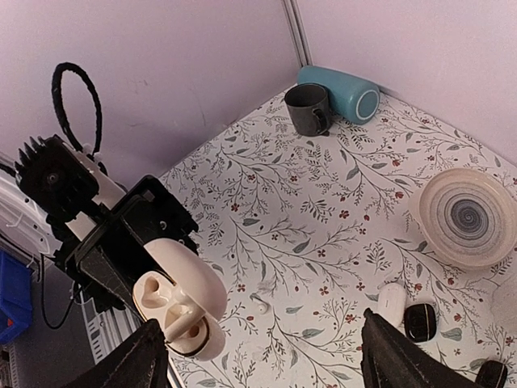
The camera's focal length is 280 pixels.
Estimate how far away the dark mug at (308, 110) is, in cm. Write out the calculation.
Physical size ≈ 8.1 cm
Edge pixels: (289, 113), (328, 107)
Size in the image = sqrt((328 - 289)^2 + (113 - 107)^2) = 39 px
Depth = focal length * physical size / size in the image = 280 * 8.1 / 39 = 58.2 cm
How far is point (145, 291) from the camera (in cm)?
12.3
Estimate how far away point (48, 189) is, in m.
0.125
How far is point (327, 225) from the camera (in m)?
0.449
